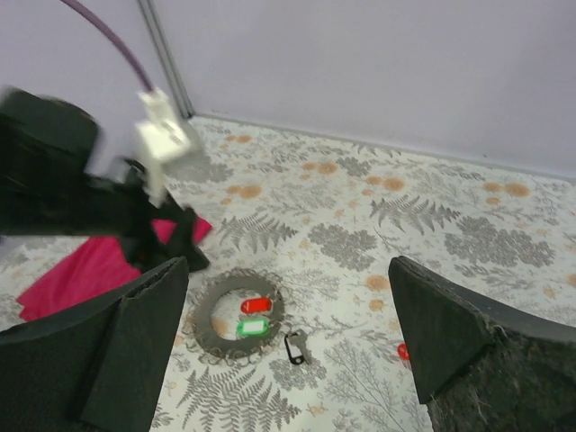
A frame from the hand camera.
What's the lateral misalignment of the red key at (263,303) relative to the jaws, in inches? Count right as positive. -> -1.6
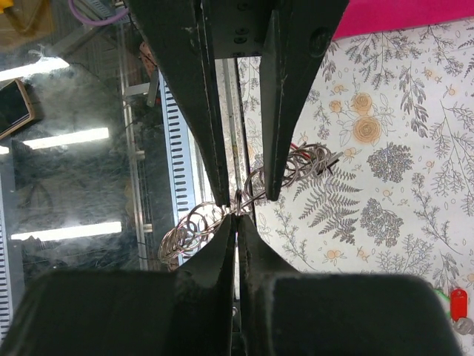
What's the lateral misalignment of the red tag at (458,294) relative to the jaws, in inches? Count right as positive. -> 12.1
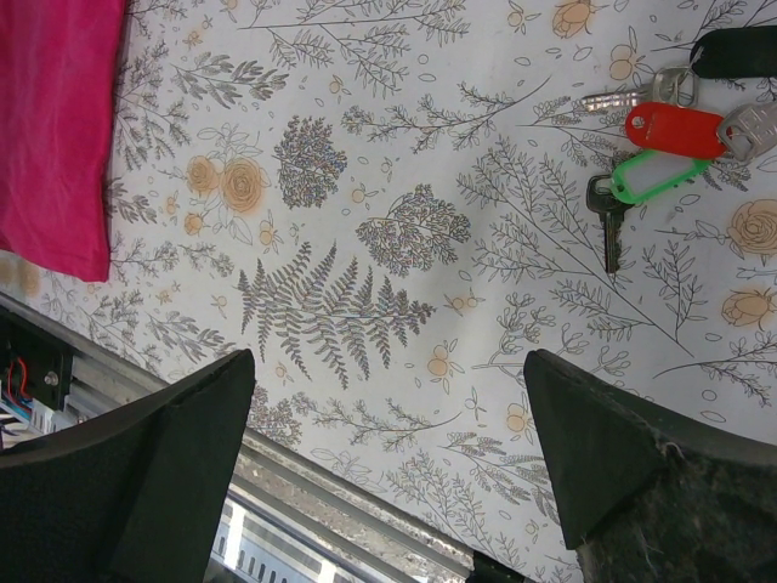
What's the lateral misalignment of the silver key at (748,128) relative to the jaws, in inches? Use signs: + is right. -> 6.6
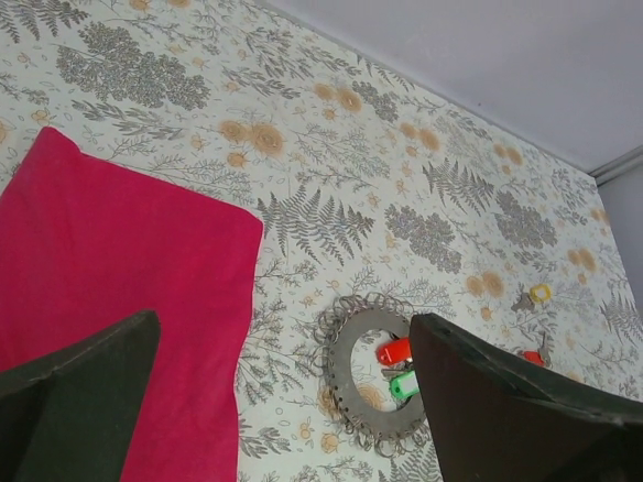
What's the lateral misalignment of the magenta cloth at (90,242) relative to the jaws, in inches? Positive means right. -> -6.4
